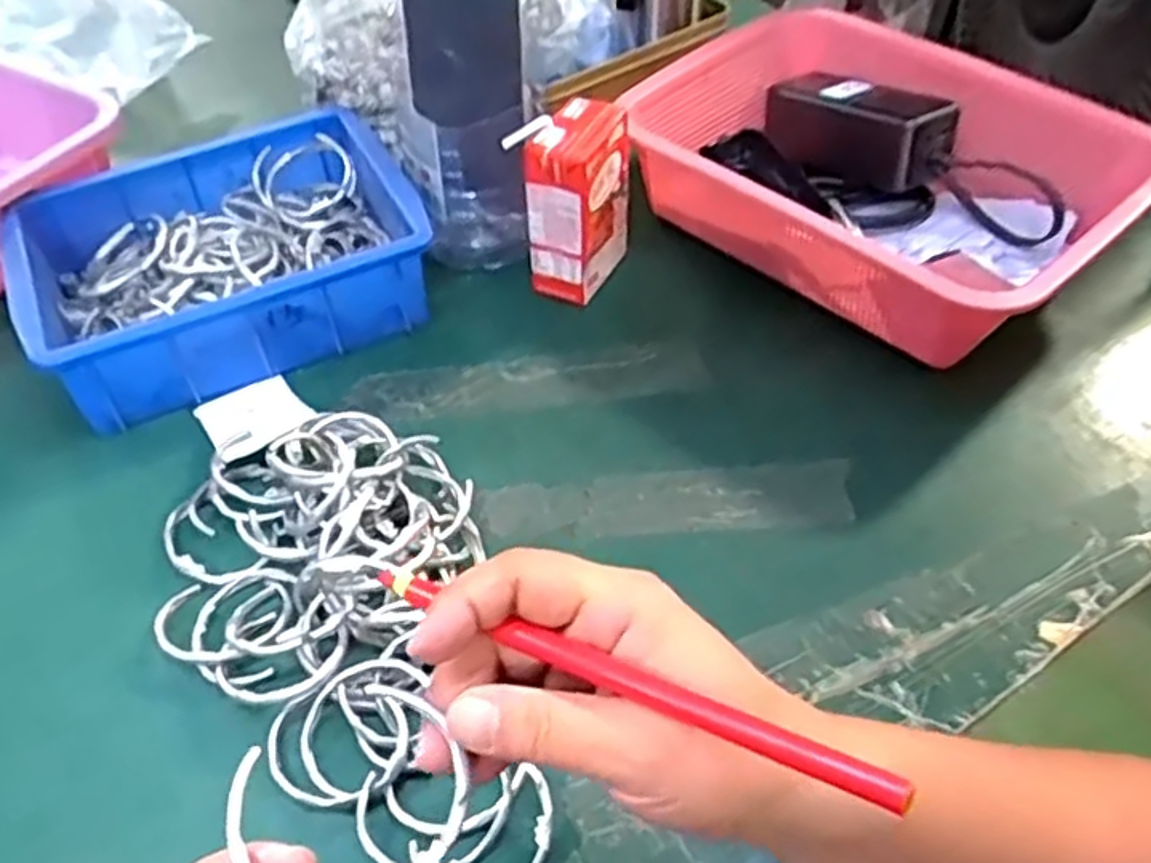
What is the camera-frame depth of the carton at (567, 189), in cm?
59.4
